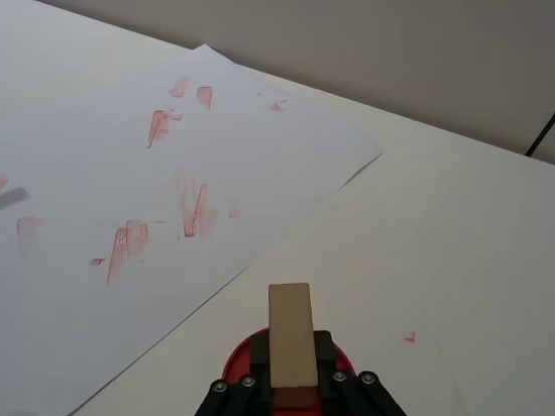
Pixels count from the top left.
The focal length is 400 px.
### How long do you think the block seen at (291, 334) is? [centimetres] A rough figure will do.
~5 cm.

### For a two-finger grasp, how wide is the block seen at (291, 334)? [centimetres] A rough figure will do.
~2 cm.

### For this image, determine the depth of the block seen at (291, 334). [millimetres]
~159 mm.

